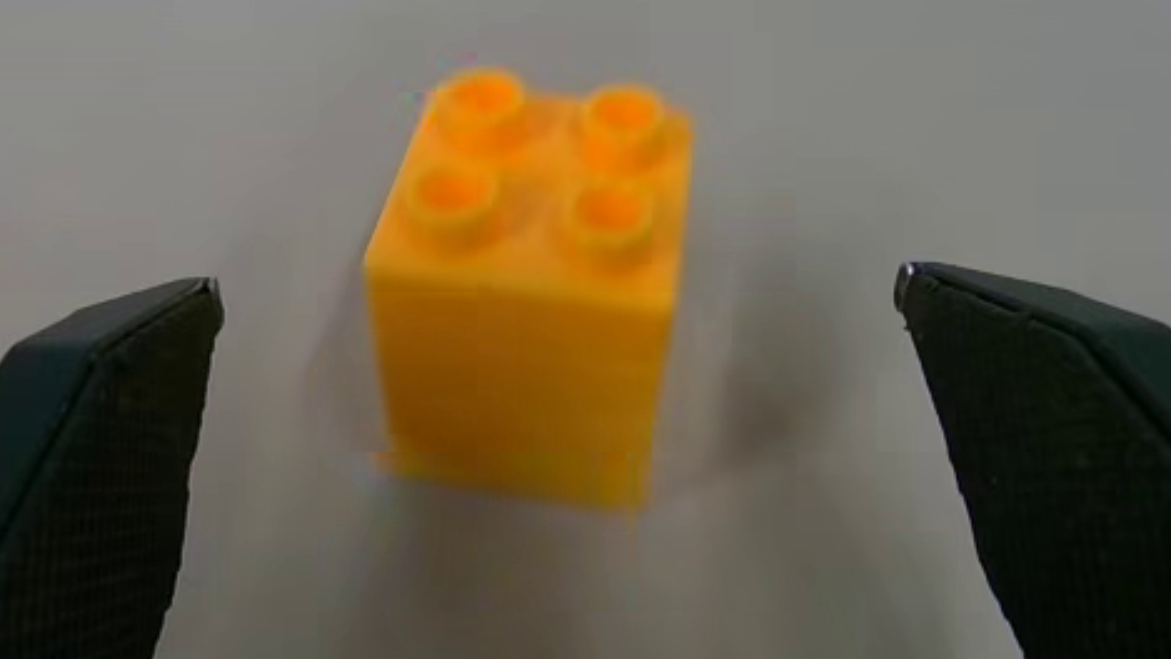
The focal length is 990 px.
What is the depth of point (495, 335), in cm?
10.7
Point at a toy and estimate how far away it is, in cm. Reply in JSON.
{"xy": [523, 253], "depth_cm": 10.4}
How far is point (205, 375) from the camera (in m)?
0.097
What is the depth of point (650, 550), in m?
0.119
